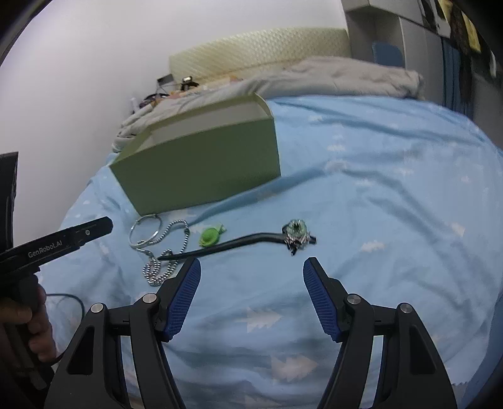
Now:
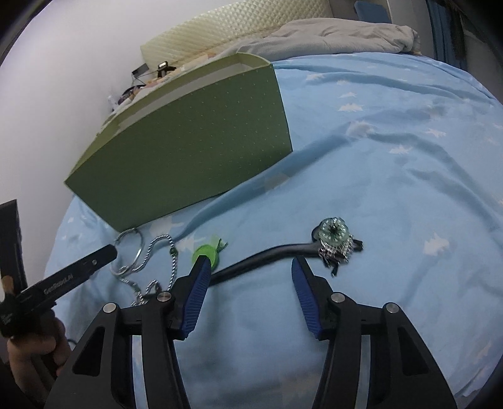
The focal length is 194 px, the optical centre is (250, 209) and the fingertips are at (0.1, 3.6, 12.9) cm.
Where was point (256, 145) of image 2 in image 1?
[254, 169]
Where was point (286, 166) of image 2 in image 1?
[274, 186]
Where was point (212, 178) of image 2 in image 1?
[221, 187]
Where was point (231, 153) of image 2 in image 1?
[237, 171]
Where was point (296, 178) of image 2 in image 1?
[280, 195]
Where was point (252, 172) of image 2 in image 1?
[250, 186]
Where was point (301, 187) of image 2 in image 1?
[282, 201]
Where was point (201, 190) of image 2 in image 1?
[211, 195]
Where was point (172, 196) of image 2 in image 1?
[190, 194]
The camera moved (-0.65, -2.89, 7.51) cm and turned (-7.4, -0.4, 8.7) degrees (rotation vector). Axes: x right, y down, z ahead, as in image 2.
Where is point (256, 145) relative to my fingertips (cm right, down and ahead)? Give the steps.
In image 1: (254, 169)
Lens distortion: small
Without the rotation = (254, 169) rotated by (7.4, 0.4, -8.7) degrees = (247, 142)
Disparity in x = 247 - 256 = -9 px, too small to triangulate
Depth: about 16.3 cm
Right of the camera: about 0.5 cm
Down from the camera: about -5.6 cm
Offset = (right, down, depth) - fingertips = (0.5, -5.6, 16.3) - (0.1, 3.6, 12.9) = (0.4, -9.2, 3.4) cm
Between the fingers? no
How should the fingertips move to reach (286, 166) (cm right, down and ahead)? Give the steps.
In image 1: (274, 186)
Lens distortion: small
Without the rotation = (274, 186) rotated by (7.4, 0.4, -8.7) degrees = (270, 157)
Disparity in x = 270 - 286 = -16 px
Pixels from centre = 270 - 250 = 20 px
Depth = (focal length * move right - pixels from centre * move ahead) / disparity = (194 * (-0.65) - 20 * 7.51) / (-16) = (-126.1 - 150.2) / (-16) = -276.3 / (-16) = 17.3 cm
Right of the camera = (x - centre x) * depth / focal length = (286 - 250) * 17.3 / 194 = 3.2 cm
Down from the camera = (y - centre y) * depth / focal length = (166 - 209) * 17.3 / 194 = -3.8 cm
Offset = (right, down, depth) - fingertips = (3.2, -3.8, 17.3) - (0.1, 3.6, 12.9) = (3.1, -7.4, 4.4) cm
Between the fingers? no
